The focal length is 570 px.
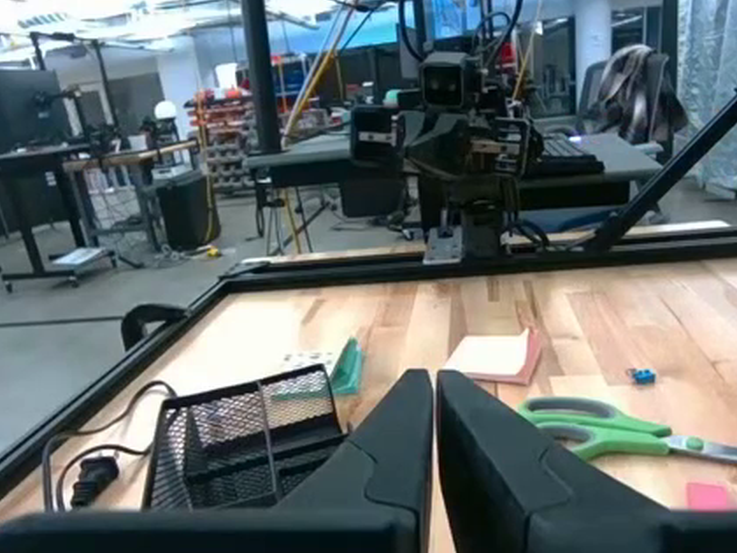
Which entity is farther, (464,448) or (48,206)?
(48,206)

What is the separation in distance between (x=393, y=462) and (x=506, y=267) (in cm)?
72.6

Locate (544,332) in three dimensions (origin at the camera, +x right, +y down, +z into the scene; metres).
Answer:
(0.184, 0.059, 0.586)

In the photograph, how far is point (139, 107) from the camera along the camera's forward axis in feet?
16.193

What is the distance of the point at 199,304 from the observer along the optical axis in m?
0.768

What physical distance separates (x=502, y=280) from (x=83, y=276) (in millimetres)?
3806

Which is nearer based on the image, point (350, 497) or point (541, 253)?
point (350, 497)

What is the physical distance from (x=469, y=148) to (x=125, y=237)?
14.671ft

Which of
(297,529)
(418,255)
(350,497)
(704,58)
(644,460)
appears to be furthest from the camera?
(704,58)

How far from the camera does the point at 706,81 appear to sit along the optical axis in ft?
12.956

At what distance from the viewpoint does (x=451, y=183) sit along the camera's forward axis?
73.9cm

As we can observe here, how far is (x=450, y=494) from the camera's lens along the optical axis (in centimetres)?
8.8

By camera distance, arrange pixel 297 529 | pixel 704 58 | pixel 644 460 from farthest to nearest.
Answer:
1. pixel 704 58
2. pixel 644 460
3. pixel 297 529

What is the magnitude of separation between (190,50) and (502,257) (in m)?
4.805

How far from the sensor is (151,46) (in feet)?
15.999

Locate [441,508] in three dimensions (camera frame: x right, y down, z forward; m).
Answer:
(0.044, 0.141, 0.339)

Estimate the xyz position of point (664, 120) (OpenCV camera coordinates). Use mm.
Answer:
(1315, -694, 2503)

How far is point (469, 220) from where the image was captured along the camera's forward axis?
2.588 ft

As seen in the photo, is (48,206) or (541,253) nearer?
(541,253)

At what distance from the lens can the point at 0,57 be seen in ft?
15.478

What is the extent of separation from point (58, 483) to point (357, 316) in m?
0.367

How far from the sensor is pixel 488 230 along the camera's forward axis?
785 millimetres

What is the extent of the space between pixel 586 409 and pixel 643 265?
14.49 inches
